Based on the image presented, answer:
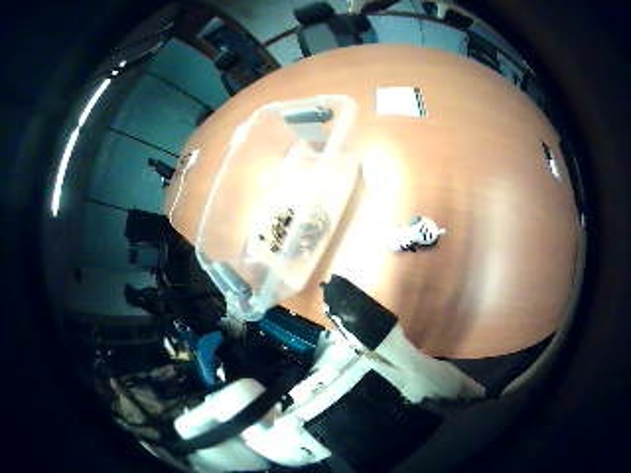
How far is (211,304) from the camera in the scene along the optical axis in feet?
5.967

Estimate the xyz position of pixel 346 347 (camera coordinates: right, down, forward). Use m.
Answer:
(0.087, 0.304, 0.324)

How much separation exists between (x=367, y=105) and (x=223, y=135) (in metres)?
0.957

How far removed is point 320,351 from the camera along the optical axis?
0.356 m

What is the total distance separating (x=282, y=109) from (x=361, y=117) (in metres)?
0.254

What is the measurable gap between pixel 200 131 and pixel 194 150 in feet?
1.423

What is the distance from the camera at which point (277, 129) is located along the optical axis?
1.261 feet

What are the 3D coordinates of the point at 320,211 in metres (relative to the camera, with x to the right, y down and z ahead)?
(0.013, -0.038, 0.266)

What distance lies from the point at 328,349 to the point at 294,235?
0.331 m

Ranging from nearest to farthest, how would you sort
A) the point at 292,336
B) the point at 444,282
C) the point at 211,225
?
the point at 444,282 < the point at 211,225 < the point at 292,336

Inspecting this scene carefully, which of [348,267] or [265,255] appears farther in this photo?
[265,255]

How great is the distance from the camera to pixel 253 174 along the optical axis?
1.355 feet

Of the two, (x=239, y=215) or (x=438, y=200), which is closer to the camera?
(x=438, y=200)

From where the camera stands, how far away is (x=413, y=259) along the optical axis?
0.282 metres

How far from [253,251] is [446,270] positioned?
54.7cm

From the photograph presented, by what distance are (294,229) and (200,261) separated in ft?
1.018

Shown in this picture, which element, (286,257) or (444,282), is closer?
(286,257)

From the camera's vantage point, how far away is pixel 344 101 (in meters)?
0.206

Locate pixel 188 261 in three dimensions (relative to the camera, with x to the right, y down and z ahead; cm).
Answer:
(-264.7, 60.5, 252.3)

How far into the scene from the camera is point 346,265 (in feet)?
1.136

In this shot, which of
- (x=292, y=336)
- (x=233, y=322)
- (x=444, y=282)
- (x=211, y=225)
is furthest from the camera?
(x=233, y=322)

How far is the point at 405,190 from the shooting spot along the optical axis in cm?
30.8

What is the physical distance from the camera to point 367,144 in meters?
0.365
